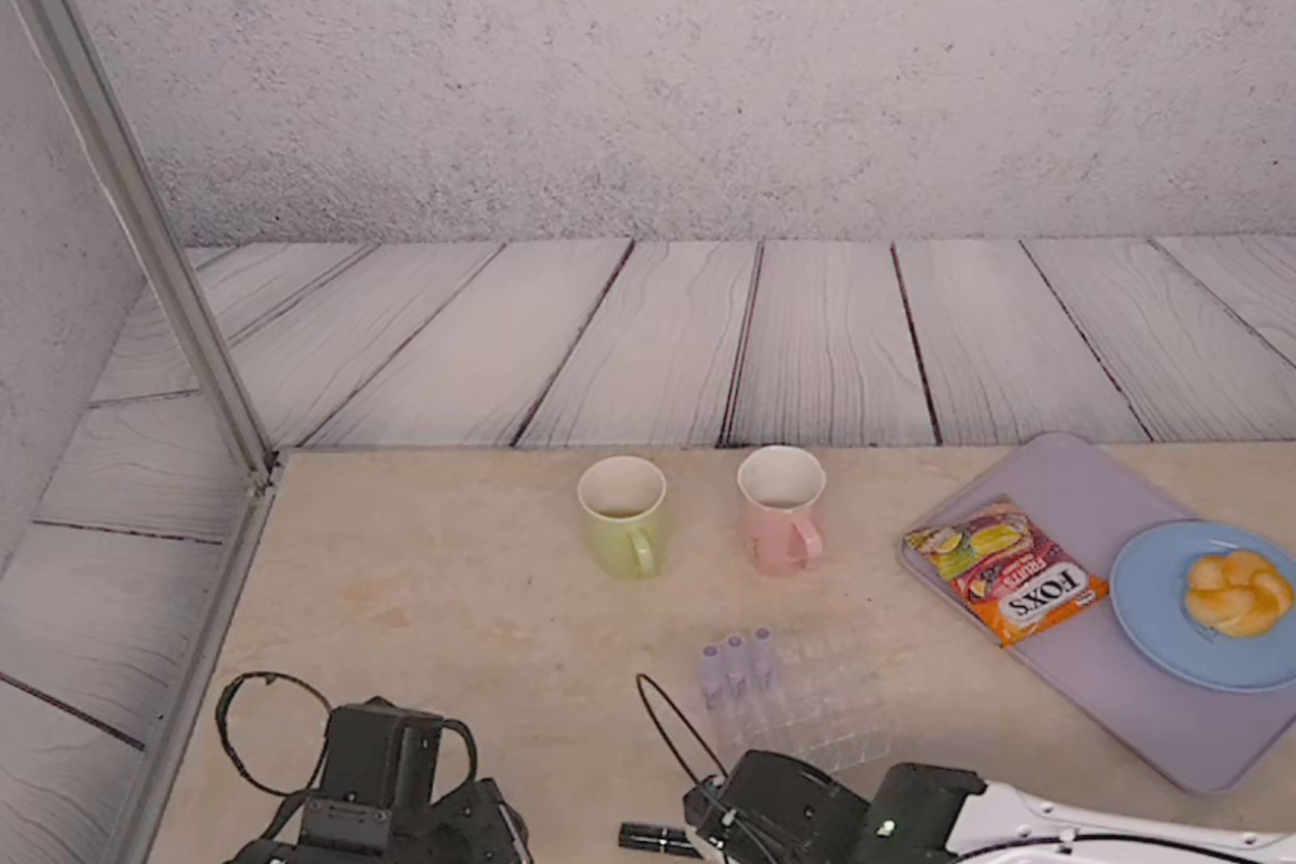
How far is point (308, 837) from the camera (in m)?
0.624
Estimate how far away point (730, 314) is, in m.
1.137
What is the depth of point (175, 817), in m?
0.975
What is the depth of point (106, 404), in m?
0.997
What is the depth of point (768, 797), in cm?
63.9
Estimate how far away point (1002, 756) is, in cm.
99.4
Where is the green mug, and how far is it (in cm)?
(621, 496), 108.3 cm
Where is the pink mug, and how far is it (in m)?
(781, 487), 1.080 m
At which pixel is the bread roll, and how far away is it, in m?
(1238, 595), 1.065 m
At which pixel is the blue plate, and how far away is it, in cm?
(1146, 594), 108.8 cm
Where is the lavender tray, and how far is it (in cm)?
(1097, 505), 118.7 cm
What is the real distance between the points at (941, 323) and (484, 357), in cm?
46.5
